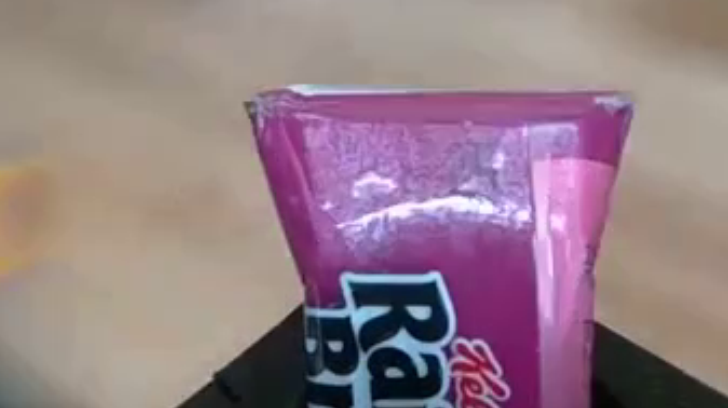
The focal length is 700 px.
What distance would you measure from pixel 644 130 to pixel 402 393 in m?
0.269

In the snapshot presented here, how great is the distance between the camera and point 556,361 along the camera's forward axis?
70 millimetres

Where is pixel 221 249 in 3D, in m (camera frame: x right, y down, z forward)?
(-0.095, 0.030, 0.470)

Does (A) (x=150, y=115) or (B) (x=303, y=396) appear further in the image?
(A) (x=150, y=115)

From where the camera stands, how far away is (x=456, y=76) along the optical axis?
34.4 centimetres

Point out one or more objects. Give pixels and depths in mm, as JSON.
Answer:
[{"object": "pink Raisin Bran box", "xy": [446, 327], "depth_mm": 69}]

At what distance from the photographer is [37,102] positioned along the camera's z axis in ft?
1.733

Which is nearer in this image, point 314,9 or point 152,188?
point 314,9

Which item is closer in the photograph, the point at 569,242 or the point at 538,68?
the point at 569,242

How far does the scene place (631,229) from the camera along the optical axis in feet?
1.057

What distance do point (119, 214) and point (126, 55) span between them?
0.398 ft

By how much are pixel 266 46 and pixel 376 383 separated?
13.83 inches

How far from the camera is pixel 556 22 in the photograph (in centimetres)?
31.1

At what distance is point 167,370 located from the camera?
53.5 cm

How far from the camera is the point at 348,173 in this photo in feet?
0.235

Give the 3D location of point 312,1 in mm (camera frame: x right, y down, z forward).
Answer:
(-28, -109, 375)

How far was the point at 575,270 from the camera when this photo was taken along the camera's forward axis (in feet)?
0.233

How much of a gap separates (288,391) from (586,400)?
3.1 centimetres
